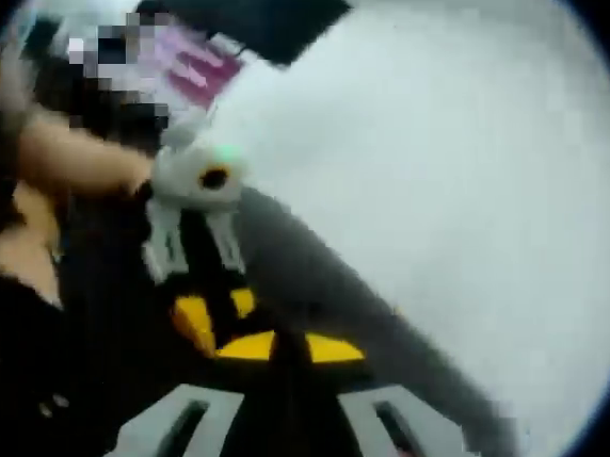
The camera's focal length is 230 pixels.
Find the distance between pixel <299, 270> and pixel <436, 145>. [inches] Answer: 23.9
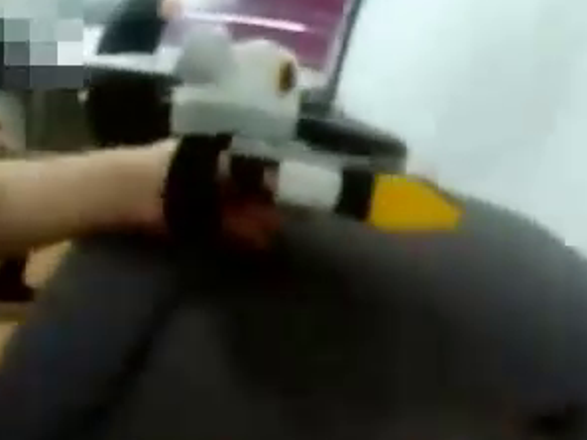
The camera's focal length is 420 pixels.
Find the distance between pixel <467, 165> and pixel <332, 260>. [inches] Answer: 33.5
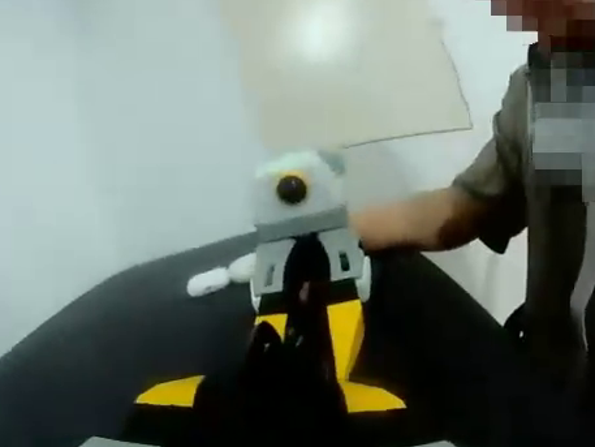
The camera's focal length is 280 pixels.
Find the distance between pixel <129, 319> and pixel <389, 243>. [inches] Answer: 13.7
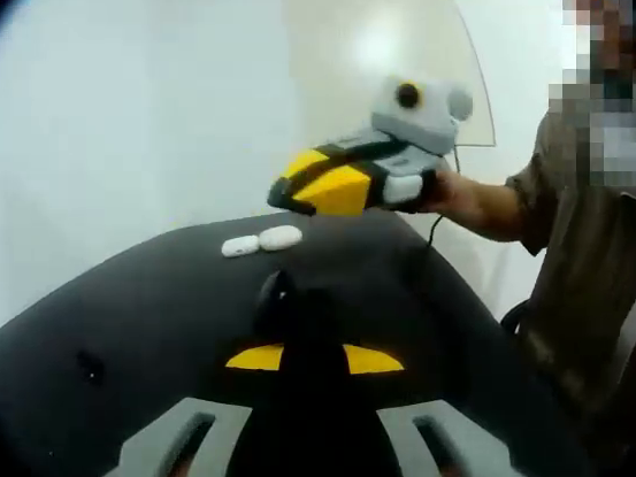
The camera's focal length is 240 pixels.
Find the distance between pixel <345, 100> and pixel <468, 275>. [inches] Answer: 26.4
